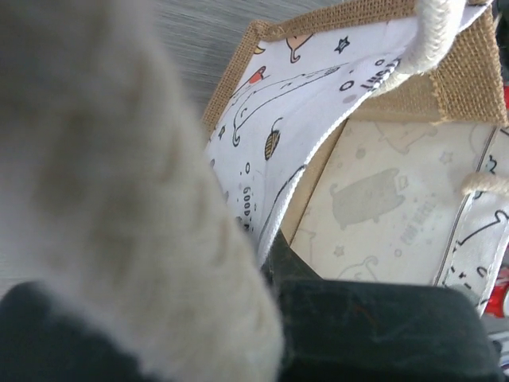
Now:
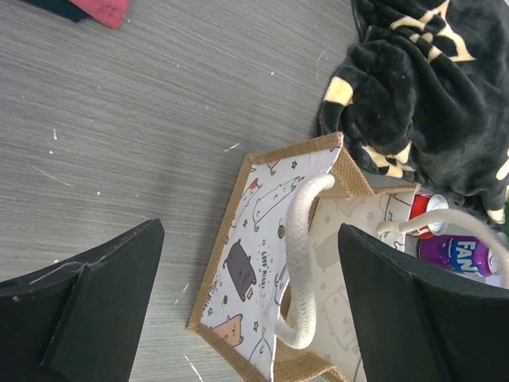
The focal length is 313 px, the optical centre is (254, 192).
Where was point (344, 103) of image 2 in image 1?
out of view
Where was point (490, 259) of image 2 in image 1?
out of view
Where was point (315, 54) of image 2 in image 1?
out of view
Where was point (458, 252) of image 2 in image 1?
out of view
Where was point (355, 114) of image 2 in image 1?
out of view
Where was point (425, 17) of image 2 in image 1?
out of view
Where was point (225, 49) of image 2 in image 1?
out of view
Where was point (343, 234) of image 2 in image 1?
on the gripper
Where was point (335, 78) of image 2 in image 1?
out of view
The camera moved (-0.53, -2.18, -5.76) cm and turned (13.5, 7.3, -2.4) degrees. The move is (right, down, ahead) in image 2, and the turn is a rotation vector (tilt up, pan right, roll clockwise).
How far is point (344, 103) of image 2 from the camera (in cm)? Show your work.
In image 1: out of view, so can't triangulate
Estimated depth ≈ 46.7 cm
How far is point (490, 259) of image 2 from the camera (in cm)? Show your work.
In image 1: out of view, so can't triangulate
Estimated depth ≈ 47.7 cm
